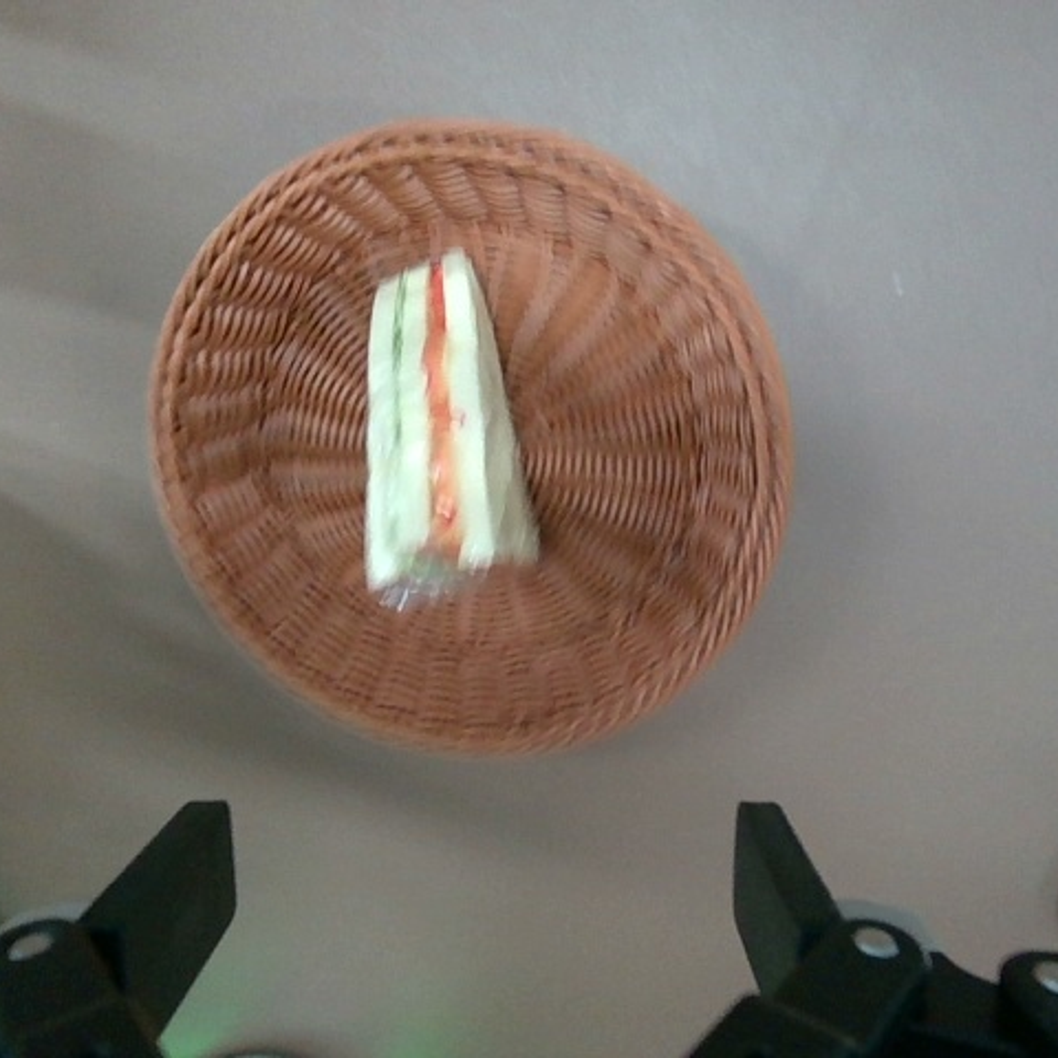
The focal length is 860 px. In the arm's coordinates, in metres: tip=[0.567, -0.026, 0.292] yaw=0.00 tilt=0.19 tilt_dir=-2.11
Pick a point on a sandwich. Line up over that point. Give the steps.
Sandwich: pixel (439, 428)
Spot straight below the gripper: (582, 465)
Error right in the picture ≈ -0.051 m
Error up in the picture ≈ 0.034 m
Picture right, in the arm's axes = (cos(yaw), sin(yaw)) = (cos(0.00), sin(0.00)) = (1.000, 0.000)
Picture up, in the arm's axes = (-sin(yaw), cos(yaw)) = (0.000, 1.000)
Move = error right × picture right + error up × picture up = -0.051 × (1.000, 0.000) + 0.034 × (0.000, 1.000) = (-0.051, 0.034) m
Goal = tip + move = (0.567, -0.026) + (-0.051, 0.034) = (0.516, 0.008) m
Length of the move = √((-0.051)² + 0.034²) = 0.061 m
Lined up already (within 0.02 m)? 0.061 ≥ 0.02, so no
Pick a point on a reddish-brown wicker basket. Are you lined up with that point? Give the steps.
Reddish-brown wicker basket: pixel (662, 441)
Spot straight below the gripper: (582, 465)
Error right in the picture ≈ 0.039 m
Error up in the picture ≈ 0.011 m
Picture right, in the arm's axes = (cos(yaw), sin(yaw)) = (cos(0.00), sin(0.00)) = (1.000, 0.000)
Picture up, in the arm's axes = (-sin(yaw), cos(yaw)) = (0.000, 1.000)
Move = error right × picture right + error up × picture up = 0.039 × (1.000, 0.000) + 0.011 × (0.000, 1.000) = (0.039, 0.011) m
Goal = tip + move = (0.567, -0.026) + (0.039, 0.011) = (0.606, -0.015) m
Length of the move = √(0.039² + 0.011²) = 0.041 m
Lined up (within 0.02 m)? 0.041 ≥ 0.02, so no
